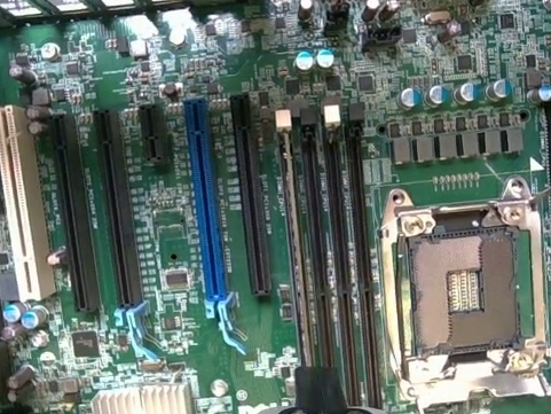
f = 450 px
lens-to-surface at 223,20 distance	20.7 cm
the surface at 230,142 distance from viewpoint	21.0 cm
depth to the surface at 99,194	21.2 cm
the surface at 233,375 z-depth	21.8 cm
sensor-to-surface at 418,6 distance	20.5 cm
